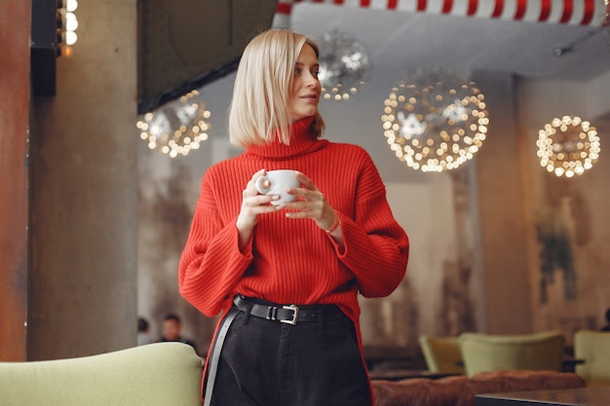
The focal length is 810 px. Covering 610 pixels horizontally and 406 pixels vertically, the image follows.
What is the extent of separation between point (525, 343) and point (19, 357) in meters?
5.21

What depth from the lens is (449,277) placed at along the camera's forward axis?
1110 cm

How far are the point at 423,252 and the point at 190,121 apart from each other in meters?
4.71

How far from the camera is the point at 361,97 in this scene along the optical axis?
36.6 feet

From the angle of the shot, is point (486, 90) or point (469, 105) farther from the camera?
point (486, 90)

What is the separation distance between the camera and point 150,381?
1654mm

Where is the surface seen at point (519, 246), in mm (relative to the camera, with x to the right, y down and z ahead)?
(3053, 623, 11492)

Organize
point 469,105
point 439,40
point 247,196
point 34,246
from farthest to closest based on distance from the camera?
point 439,40
point 469,105
point 34,246
point 247,196

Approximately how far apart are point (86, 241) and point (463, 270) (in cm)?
829

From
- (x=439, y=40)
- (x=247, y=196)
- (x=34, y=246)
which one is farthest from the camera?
(x=439, y=40)

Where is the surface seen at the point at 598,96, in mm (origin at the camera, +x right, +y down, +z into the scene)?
(4234, -1531, 11656)

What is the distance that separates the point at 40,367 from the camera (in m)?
1.62

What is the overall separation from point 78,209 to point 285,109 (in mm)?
1956

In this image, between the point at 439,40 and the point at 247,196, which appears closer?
the point at 247,196

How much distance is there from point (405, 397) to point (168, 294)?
6.55 metres

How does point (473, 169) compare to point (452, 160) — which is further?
point (473, 169)

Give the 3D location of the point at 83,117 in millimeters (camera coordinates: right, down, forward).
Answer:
(-991, -383, 3615)

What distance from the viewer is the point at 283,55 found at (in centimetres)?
188

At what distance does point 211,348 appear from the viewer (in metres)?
1.81

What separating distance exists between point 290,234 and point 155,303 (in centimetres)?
826

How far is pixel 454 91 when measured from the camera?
7367 millimetres

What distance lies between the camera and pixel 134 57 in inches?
146

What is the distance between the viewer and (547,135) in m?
8.34
